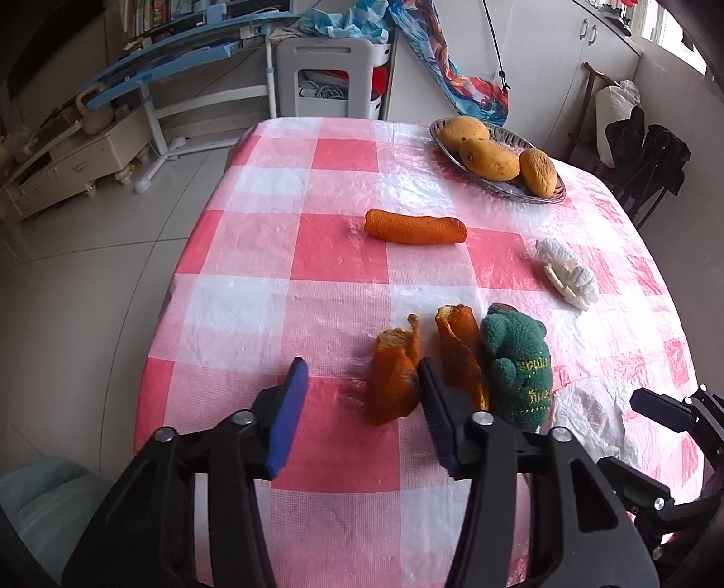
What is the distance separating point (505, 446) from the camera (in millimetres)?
60

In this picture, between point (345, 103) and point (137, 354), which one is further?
point (345, 103)

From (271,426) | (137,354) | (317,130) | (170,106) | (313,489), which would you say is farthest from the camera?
(170,106)

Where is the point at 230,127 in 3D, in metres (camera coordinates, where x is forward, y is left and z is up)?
(1.079, 0.635, 0.817)

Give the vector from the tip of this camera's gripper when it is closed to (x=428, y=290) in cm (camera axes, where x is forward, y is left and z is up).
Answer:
(2.6, -4.0, 3.7)

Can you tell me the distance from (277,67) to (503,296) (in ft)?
3.561

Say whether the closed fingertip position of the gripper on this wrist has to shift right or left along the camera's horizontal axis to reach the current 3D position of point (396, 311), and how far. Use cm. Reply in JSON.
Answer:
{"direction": "right", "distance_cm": 2.0}

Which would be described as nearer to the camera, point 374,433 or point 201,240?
point 374,433

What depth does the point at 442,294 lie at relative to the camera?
156mm

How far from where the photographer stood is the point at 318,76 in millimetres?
773

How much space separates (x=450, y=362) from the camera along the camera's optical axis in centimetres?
12.2

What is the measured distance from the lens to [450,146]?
0.224 metres

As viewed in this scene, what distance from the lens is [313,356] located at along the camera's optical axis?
0.130 m

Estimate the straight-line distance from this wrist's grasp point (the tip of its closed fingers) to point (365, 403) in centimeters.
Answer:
1.8

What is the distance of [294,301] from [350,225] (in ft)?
0.216

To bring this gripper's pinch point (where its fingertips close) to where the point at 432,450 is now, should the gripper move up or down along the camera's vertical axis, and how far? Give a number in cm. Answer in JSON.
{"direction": "down", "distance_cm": 3.6}

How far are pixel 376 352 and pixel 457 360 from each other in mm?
37

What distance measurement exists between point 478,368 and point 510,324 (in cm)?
2.5

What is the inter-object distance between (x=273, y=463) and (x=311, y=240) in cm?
13.1

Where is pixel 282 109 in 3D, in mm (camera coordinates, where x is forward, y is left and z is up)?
(884, 303, 719)

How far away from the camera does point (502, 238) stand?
187 millimetres

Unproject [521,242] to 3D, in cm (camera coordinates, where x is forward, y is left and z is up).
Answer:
(18.8, -12.5, 4.0)

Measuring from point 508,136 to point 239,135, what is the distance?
1200mm

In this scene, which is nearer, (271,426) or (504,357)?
(271,426)

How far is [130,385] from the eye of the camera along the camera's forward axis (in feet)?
1.566

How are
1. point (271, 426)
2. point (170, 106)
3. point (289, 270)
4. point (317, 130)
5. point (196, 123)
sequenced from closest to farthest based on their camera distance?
point (271, 426), point (289, 270), point (317, 130), point (170, 106), point (196, 123)

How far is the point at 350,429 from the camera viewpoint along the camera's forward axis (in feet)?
0.371
